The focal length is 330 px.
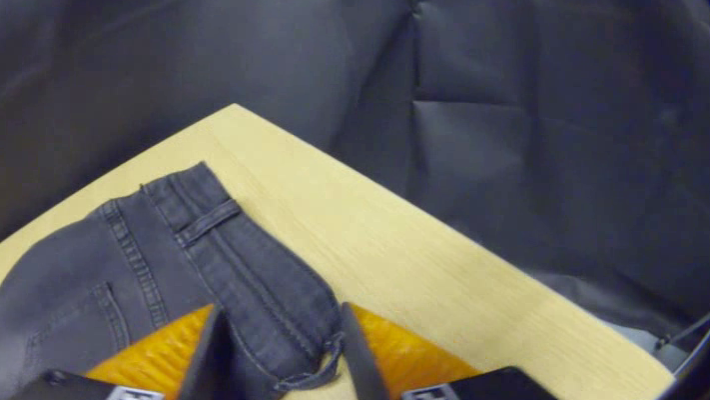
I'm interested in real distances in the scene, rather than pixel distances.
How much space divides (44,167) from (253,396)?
17.83 inches

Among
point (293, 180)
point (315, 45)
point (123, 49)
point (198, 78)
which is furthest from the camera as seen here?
point (315, 45)

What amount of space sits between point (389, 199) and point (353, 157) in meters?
0.443

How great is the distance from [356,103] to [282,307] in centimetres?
48.3

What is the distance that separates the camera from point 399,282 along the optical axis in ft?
0.508

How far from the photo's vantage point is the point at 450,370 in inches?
3.41

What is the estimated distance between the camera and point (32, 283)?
0.126 meters

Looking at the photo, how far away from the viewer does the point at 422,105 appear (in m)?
0.662

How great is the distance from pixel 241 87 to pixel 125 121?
7.29 inches

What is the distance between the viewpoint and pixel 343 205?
0.680 ft

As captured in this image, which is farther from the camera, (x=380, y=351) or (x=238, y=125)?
(x=238, y=125)

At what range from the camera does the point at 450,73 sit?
58.4 centimetres

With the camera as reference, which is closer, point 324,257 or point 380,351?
point 380,351

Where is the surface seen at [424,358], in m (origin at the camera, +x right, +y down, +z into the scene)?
(0.026, 0.059, 0.095)

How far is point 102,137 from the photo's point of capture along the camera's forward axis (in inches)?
13.31

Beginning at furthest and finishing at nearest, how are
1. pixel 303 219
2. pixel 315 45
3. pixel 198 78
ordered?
pixel 315 45 > pixel 198 78 > pixel 303 219

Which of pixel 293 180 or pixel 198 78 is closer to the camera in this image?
pixel 293 180

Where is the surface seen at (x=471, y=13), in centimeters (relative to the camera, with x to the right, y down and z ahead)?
(23.7, -36.9, 46.8)

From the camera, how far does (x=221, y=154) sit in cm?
30.1

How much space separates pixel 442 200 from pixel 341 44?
50.3cm

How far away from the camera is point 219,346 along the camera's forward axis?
0.108 meters

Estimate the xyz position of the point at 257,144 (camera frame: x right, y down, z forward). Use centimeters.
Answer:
(-9.6, -6.2, 30.2)

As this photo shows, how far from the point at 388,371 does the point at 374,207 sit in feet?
0.412
